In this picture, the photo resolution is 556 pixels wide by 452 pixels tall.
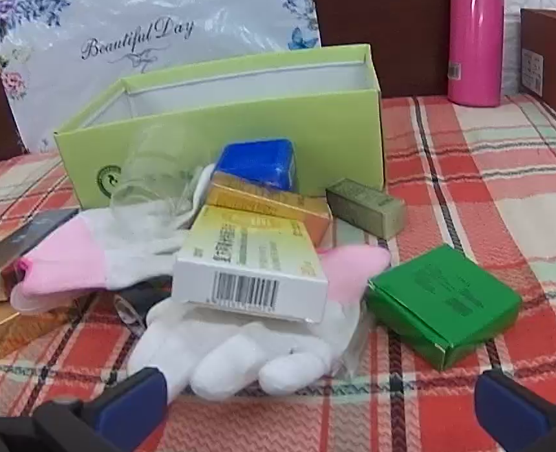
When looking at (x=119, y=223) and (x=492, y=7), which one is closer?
(x=119, y=223)

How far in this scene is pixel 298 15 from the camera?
56.1cm

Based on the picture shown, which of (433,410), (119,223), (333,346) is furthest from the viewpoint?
(119,223)

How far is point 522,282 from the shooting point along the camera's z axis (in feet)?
0.864

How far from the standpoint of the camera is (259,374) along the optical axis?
20.0cm

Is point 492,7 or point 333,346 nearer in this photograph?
point 333,346

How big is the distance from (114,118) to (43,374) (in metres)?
0.311

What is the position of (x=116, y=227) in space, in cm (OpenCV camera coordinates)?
(-11.7, 0.0, 33.5)

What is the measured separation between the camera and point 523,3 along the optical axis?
0.525 metres

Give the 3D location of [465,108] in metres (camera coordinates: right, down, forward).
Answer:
(0.212, -0.137, 0.510)

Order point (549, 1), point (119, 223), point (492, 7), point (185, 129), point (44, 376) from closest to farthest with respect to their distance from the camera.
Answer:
point (44, 376) < point (119, 223) < point (185, 129) < point (492, 7) < point (549, 1)

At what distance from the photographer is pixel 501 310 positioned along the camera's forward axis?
0.733 feet

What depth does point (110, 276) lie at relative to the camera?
281 millimetres

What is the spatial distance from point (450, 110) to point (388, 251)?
0.285m

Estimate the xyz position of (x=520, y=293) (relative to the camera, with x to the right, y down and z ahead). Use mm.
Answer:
(143, 39, 257)

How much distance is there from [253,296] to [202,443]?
0.245 ft

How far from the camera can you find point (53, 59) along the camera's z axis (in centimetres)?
62.1

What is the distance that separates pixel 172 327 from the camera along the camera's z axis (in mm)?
221

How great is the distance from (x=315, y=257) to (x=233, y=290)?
0.050 m

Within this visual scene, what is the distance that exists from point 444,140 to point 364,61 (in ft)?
0.382

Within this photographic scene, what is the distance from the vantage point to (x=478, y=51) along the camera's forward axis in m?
0.483

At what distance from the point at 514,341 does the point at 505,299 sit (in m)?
0.023
